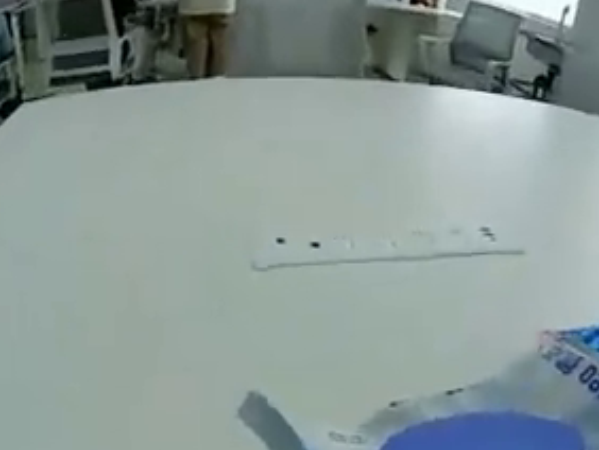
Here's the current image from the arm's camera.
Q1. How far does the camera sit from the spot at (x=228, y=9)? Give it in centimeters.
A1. Approximately 234.0 centimeters.

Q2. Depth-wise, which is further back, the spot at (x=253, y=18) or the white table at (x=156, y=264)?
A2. The spot at (x=253, y=18) is further.

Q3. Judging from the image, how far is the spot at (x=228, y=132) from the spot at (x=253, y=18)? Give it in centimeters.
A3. approx 95.2 centimeters

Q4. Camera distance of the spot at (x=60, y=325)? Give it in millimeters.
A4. About 324 millimeters.

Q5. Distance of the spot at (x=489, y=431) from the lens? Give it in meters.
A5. The depth is 0.179 meters.

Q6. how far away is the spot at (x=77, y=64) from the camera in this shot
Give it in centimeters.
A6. It's roughly 219.7 centimeters from the lens.

